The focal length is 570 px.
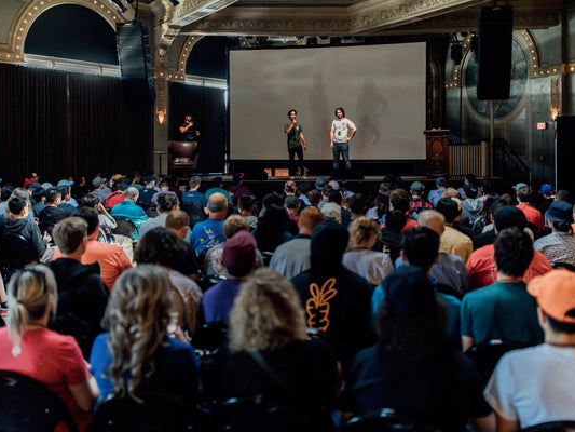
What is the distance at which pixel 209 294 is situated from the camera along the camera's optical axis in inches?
107

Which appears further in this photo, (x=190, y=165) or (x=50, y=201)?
(x=190, y=165)

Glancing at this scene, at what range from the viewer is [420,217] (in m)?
3.74

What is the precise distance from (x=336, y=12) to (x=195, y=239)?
10.8 meters

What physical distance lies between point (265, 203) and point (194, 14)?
8515mm

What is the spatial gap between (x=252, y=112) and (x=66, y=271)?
1241cm

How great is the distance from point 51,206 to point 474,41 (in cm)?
1207

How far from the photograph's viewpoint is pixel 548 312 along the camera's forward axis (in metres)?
1.79

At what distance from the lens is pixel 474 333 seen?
2434 mm

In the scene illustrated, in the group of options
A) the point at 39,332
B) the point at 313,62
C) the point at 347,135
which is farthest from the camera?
the point at 313,62

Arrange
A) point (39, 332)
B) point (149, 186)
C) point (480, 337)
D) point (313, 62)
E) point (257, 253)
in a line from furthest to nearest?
point (313, 62), point (149, 186), point (257, 253), point (480, 337), point (39, 332)

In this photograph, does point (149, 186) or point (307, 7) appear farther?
point (307, 7)

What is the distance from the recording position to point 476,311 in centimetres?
241

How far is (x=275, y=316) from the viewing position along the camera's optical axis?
71.8 inches

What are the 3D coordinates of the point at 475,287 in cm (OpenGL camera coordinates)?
(117, -45, -353)

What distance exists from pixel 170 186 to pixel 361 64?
7.32 metres

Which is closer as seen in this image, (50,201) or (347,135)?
(50,201)

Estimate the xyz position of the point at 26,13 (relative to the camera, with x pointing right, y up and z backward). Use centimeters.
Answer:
(-554, 429, -1221)

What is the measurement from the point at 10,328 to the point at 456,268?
92.4 inches

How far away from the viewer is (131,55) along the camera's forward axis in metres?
12.0

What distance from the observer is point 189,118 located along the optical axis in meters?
14.4

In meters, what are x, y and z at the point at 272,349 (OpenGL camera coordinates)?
(-0.05, -0.43, -1.83)

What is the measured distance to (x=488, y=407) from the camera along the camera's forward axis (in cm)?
179
